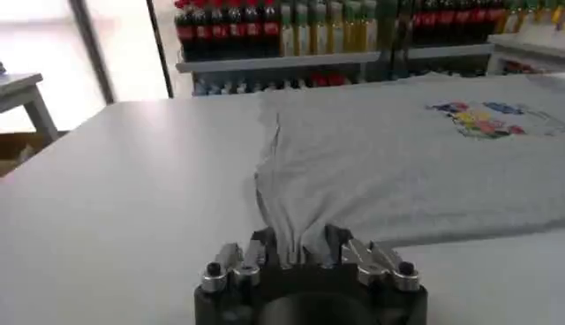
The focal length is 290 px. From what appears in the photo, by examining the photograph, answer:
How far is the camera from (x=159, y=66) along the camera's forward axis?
1893mm

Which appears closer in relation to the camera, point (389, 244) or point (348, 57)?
point (389, 244)

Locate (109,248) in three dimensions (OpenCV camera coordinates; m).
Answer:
(-0.138, 0.065, 0.228)

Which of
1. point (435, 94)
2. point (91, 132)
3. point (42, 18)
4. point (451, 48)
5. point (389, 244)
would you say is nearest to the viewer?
point (389, 244)

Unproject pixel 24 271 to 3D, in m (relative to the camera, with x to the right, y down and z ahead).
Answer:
(-0.189, 0.077, 0.211)

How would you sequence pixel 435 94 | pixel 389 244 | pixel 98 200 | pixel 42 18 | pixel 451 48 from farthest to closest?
pixel 42 18, pixel 451 48, pixel 435 94, pixel 98 200, pixel 389 244

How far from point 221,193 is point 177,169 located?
0.080m

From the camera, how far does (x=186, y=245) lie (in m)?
0.229

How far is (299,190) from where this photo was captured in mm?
282

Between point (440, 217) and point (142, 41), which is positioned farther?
point (142, 41)

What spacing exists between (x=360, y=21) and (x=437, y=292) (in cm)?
128.6

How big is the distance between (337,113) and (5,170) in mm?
2067

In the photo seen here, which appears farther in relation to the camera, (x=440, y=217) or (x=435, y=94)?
(x=435, y=94)

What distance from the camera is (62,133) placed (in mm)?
2020

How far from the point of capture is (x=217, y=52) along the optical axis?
1.264 metres

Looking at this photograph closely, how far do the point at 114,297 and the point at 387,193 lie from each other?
232 mm

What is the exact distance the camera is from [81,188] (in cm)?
30.5

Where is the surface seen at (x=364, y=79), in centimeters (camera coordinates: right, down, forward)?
(39.8, -42.5, 143.5)

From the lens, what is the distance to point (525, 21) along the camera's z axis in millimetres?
1274

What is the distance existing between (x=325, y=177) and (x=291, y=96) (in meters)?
0.286

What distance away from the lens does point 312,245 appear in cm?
20.7

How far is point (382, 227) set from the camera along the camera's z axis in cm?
23.3

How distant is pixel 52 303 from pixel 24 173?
0.753 feet
